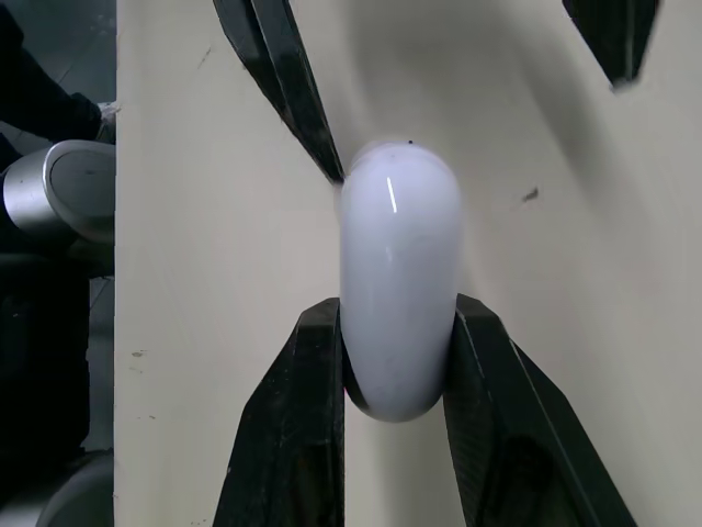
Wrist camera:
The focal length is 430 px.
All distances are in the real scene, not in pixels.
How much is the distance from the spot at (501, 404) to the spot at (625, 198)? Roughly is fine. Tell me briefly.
Close to 13 cm.
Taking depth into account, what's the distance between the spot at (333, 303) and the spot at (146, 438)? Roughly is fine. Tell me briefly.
Somewhere around 11 cm.
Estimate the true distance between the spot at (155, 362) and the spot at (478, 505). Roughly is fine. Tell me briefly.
Just about 13 cm.
